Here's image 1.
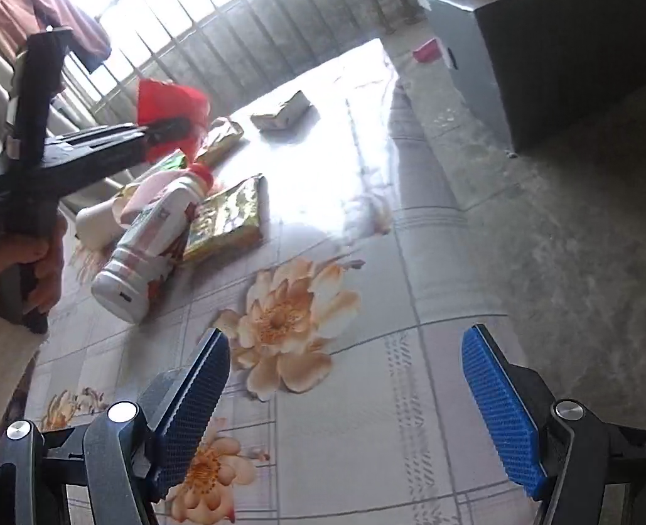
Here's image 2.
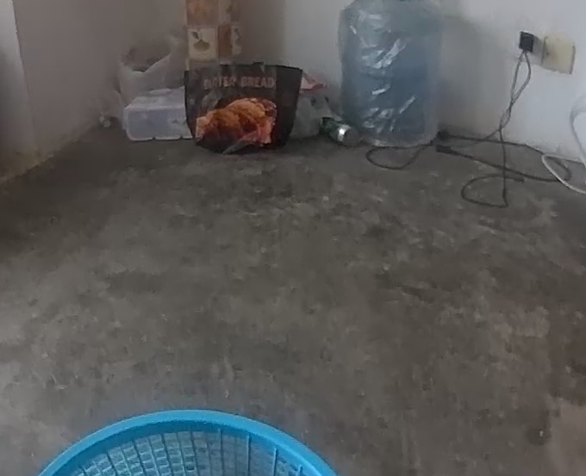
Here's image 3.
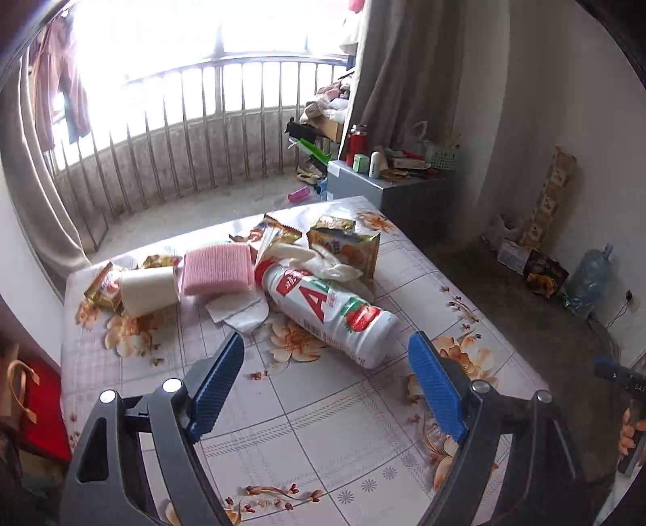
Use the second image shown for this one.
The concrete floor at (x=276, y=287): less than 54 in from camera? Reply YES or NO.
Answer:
YES
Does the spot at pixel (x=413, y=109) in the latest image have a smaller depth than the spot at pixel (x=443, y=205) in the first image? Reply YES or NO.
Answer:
NO
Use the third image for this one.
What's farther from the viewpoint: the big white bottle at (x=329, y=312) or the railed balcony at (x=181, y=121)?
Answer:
the railed balcony
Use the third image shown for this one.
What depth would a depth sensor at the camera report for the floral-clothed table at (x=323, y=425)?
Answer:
8.8 in
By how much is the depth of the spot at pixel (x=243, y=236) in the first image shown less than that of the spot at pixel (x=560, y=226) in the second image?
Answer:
27.5 in
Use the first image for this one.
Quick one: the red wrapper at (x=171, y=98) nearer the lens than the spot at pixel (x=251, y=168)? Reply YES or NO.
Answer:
YES
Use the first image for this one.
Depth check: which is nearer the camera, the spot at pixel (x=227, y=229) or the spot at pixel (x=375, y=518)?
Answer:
the spot at pixel (x=375, y=518)
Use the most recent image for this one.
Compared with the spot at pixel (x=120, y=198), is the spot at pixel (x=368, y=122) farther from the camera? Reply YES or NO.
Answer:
NO
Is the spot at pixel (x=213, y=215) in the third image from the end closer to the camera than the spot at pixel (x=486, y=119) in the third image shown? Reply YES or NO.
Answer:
YES
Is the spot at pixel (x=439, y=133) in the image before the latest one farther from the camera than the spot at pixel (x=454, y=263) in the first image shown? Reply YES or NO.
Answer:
YES
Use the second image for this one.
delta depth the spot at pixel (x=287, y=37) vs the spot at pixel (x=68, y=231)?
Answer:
21.3 in
